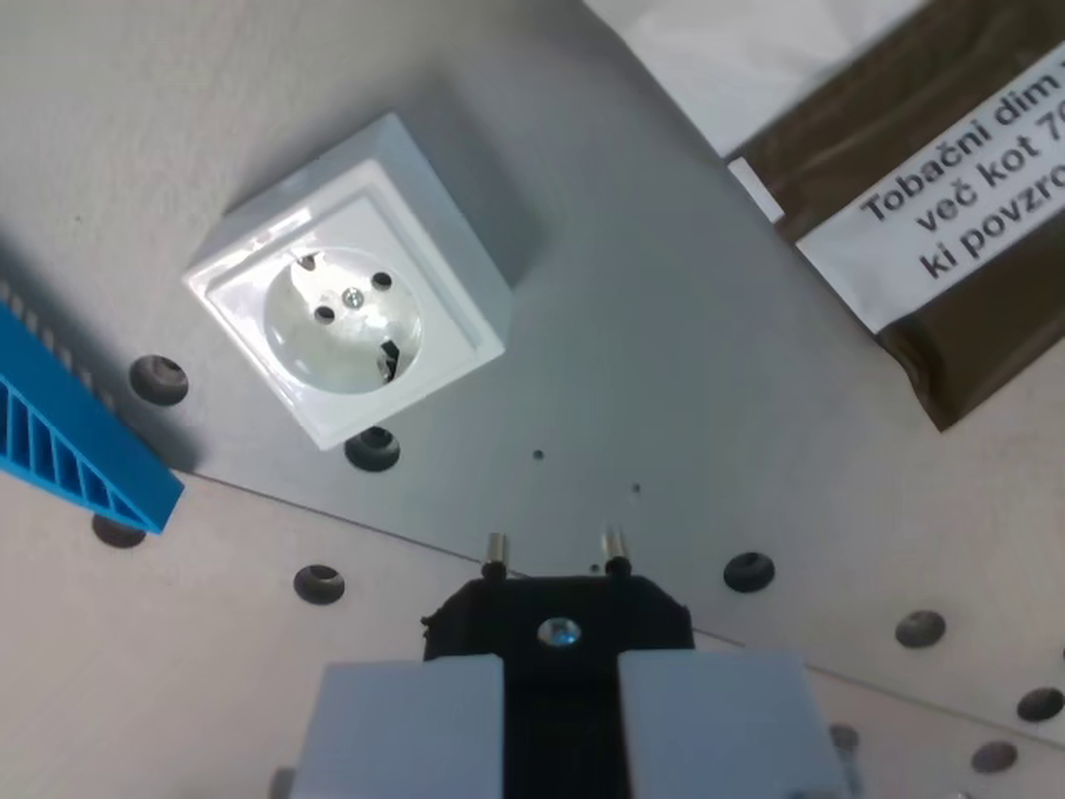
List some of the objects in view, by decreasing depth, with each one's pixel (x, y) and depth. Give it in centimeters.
1. blue plastic comb: [62, 438], 29.2 cm
2. brown tobacco pouch: [951, 59], 27.6 cm
3. white power socket: [355, 285], 27.3 cm

